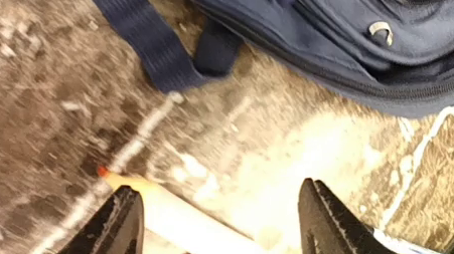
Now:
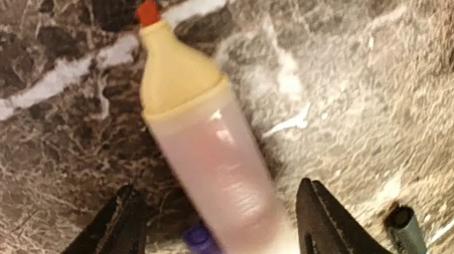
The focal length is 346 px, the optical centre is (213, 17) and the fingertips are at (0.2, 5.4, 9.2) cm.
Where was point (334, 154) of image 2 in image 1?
[247, 195]
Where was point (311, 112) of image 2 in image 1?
[217, 178]
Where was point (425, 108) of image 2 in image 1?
[299, 145]
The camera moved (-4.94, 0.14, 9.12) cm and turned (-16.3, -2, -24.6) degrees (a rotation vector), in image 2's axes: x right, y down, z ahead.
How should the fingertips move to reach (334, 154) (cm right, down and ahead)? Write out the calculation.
Same point in image 1: (247, 195)
Lens distortion: too large to triangulate
Depth by eye ≈ 10.8 cm
Right of the camera ≈ 4.2 cm
Down from the camera ≈ 4.7 cm
Offset = (right, down, depth) − fingertips = (4.2, 4.7, 10.8) − (0.2, 5.4, 9.2) = (4.0, -0.7, 1.6) cm
Would the fingertips close on that exact spot? no
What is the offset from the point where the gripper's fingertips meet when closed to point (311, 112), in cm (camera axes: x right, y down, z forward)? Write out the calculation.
Same point in image 1: (217, 178)
Lens distortion: too large to triangulate
Depth by eye ≈ 10.4 cm
Right of the camera ≈ 3.1 cm
Down from the camera ≈ 3.0 cm
Offset = (right, down, depth) − fingertips = (3.1, 3.0, 10.4) − (0.2, 5.4, 9.2) = (2.9, -2.4, 1.2) cm
Would the fingertips close on that exact spot? no
